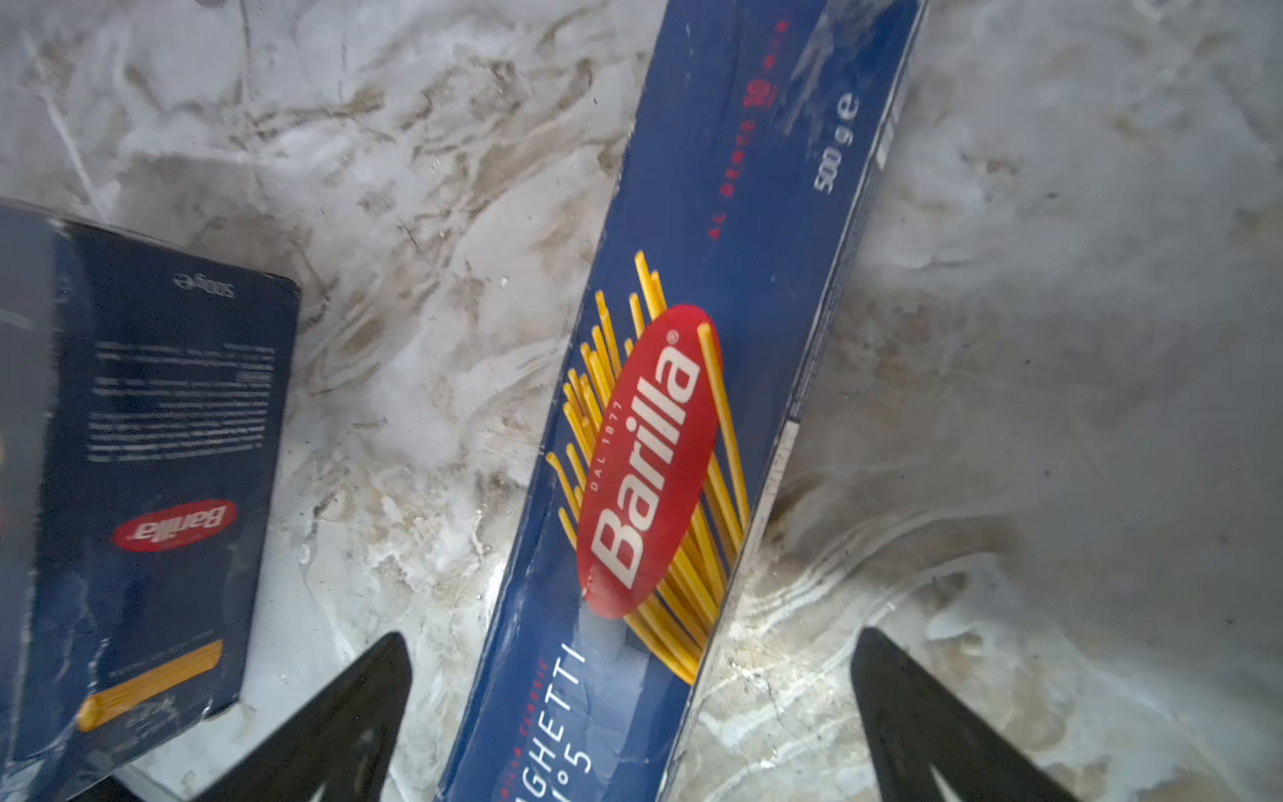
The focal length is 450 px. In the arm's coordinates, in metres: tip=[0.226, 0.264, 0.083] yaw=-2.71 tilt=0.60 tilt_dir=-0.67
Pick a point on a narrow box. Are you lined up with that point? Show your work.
Narrow box: pixel (729, 174)
Spot straight below the gripper: (663, 607)
Offset right in the image ≈ 0.018 m
Offset up in the image ≈ 0.107 m
Image right, in the arm's axes = (cos(yaw), sin(yaw)) = (cos(-2.71), sin(-2.71)) = (-0.908, -0.418)
Image up, in the arm's axes = (-sin(yaw), cos(yaw)) = (0.418, -0.908)
Move = offset right × image right + offset up × image up = 0.018 × (-0.908, -0.418) + 0.107 × (0.418, -0.908) = (0.028, -0.105) m
Goal = tip + move = (0.226, 0.264) + (0.028, -0.105) = (0.254, 0.159) m
Distance to move = √(0.028² + (-0.105)²) = 0.109 m
Lined up (within 0.02 m)? 0.109 ≥ 0.02, so no
